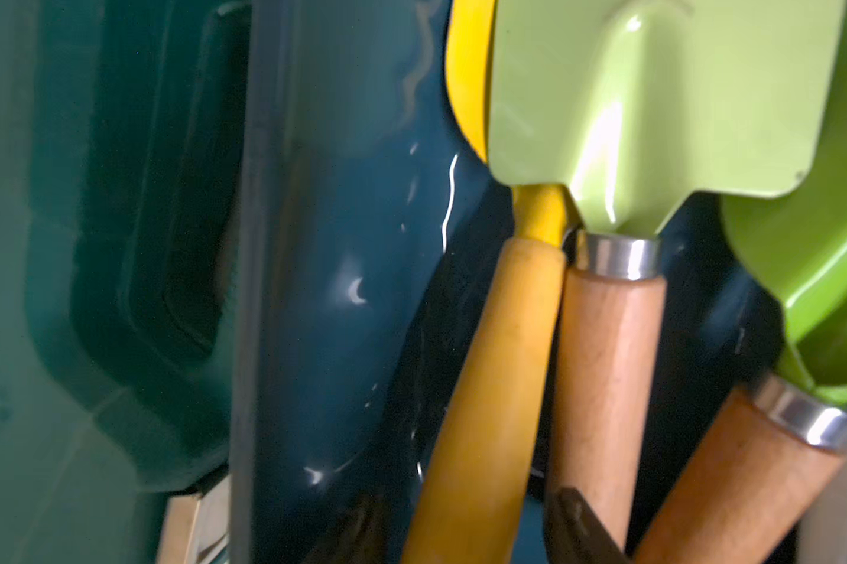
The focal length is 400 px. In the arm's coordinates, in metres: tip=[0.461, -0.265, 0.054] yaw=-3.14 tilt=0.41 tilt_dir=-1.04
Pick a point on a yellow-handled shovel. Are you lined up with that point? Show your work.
Yellow-handled shovel: at (483, 391)
Going straight down, the gripper lands at: (467, 508)
Gap right in the picture ≈ 0.005 m
Gap up in the picture ≈ 0.031 m
Picture right, in the arm's axes = (cos(yaw), sin(yaw)) = (cos(-3.14), sin(-3.14)) = (-1.000, -0.002)
Picture up, in the arm's axes = (-sin(yaw), cos(yaw)) = (0.002, -1.000)
Move = gap right × picture right + gap up × picture up = 0.005 × (-1.000, -0.002) + 0.031 × (0.002, -1.000) = (-0.005, -0.031) m
Goal = tip + move = (0.461, -0.265) + (-0.005, -0.031) = (0.456, -0.296) m
Distance to move = √((-0.005)² + (-0.031)²) = 0.031 m
Lined up (within 0.02 m)? 0.031 ≥ 0.02, so no
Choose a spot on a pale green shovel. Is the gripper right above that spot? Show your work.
Pale green shovel: at (668, 85)
Going straight down, the gripper lands at: (467, 508)
Gap right in the picture ≈ 0.043 m
Gap up in the picture ≈ 0.091 m
Picture right, in the arm's axes = (cos(yaw), sin(yaw)) = (cos(-3.14), sin(-3.14)) = (-1.000, -0.002)
Picture up, in the arm's axes = (-sin(yaw), cos(yaw)) = (0.002, -1.000)
Move = gap right × picture right + gap up × picture up = 0.043 × (-1.000, -0.002) + 0.091 × (0.002, -1.000) = (-0.043, -0.091) m
Goal = tip + move = (0.461, -0.265) + (-0.043, -0.091) = (0.418, -0.356) m
Distance to move = √((-0.043)² + (-0.091)²) = 0.101 m
Lined up (within 0.02 m)? 0.101 ≥ 0.02, so no
